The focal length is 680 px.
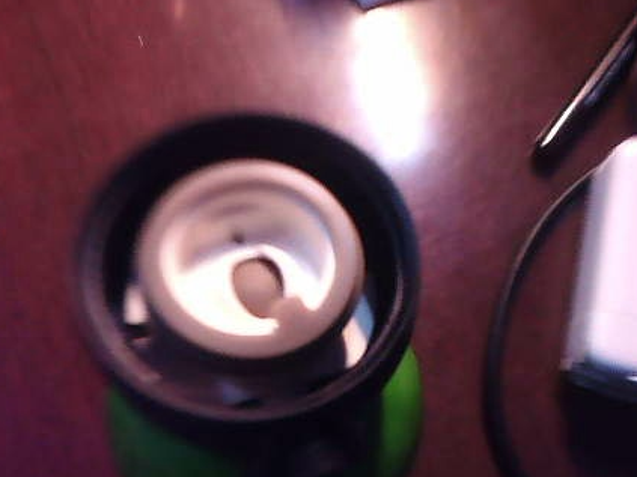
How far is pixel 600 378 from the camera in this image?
20.6cm

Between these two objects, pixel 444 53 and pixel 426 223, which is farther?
pixel 444 53

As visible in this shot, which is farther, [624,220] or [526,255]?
[526,255]

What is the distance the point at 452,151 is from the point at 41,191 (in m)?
0.153

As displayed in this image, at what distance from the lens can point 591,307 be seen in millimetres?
208

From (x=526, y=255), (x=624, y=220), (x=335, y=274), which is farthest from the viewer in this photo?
(x=526, y=255)

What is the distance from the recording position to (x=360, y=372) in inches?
4.49

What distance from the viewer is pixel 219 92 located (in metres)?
0.267

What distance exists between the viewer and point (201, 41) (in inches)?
10.90

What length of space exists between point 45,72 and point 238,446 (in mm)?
208

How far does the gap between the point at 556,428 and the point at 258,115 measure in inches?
5.78

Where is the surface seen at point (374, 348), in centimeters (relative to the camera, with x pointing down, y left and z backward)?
(1.9, -1.0, -11.8)

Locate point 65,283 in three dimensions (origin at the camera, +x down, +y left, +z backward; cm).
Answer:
(1.6, 8.8, -23.6)

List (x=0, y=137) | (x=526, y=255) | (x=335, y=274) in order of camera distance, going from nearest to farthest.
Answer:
(x=335, y=274) → (x=526, y=255) → (x=0, y=137)

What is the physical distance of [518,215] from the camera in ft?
0.811

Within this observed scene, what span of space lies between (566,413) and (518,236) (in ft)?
0.203

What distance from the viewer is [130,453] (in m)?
0.158

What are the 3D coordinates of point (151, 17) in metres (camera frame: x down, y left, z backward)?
(-0.091, 0.069, -0.282)

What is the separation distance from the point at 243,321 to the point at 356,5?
20.3 cm

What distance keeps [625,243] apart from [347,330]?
0.126 m

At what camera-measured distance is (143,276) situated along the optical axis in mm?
117

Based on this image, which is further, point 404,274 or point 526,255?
point 526,255

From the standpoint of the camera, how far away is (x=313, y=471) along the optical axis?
0.382ft
